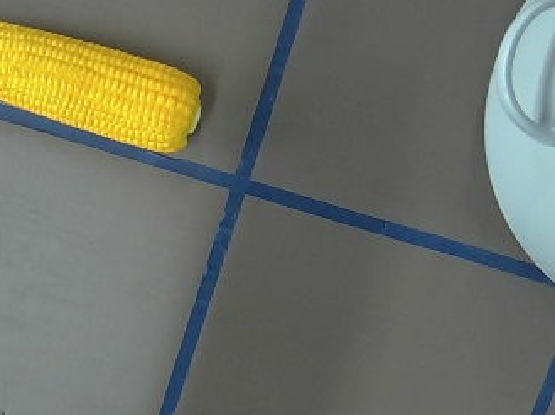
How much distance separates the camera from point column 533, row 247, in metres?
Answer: 0.470
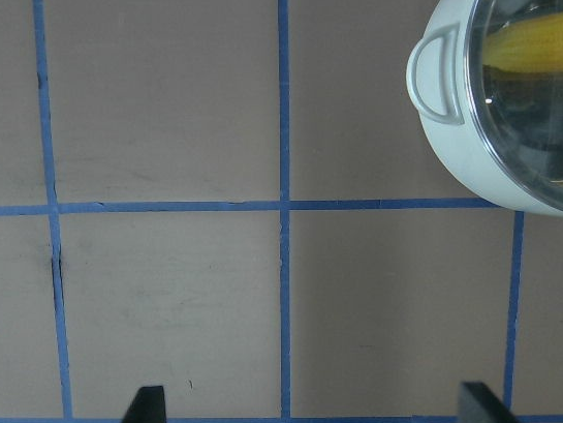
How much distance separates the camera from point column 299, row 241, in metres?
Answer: 0.495
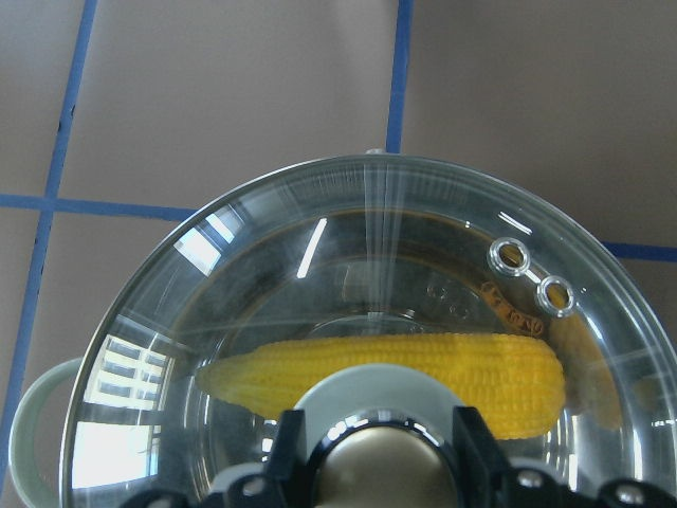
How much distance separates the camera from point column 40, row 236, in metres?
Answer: 0.350
